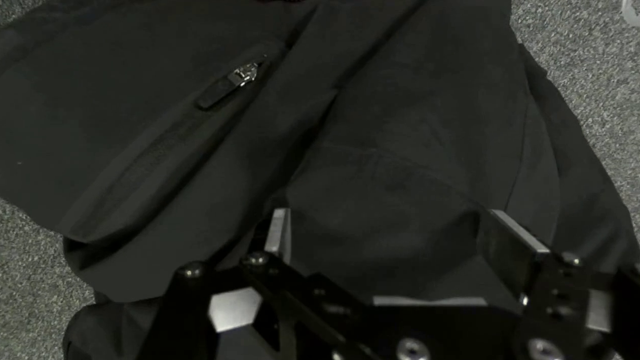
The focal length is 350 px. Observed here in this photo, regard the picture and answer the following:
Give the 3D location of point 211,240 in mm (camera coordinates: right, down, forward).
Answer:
(-55, 30, 173)

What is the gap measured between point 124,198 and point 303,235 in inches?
3.75

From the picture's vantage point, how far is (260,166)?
0.538ft

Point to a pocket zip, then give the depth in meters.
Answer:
(159, 150), 0.170 meters

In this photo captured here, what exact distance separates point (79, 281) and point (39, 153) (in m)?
1.095

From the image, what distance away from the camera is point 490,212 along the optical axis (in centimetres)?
14.7

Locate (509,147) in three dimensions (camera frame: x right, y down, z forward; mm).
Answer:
(93, -16, 171)

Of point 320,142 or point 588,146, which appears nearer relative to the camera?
point 320,142

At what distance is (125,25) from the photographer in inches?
7.26

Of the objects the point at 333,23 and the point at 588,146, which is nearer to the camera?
the point at 333,23

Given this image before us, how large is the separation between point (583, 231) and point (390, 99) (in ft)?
0.485

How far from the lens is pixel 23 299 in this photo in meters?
1.033

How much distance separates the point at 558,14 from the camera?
94.0 centimetres

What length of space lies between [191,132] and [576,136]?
0.782ft

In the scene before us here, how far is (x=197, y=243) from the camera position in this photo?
17.4 centimetres

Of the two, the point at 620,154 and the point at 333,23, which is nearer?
the point at 333,23

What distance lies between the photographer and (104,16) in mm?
186

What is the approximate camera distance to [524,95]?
187 mm
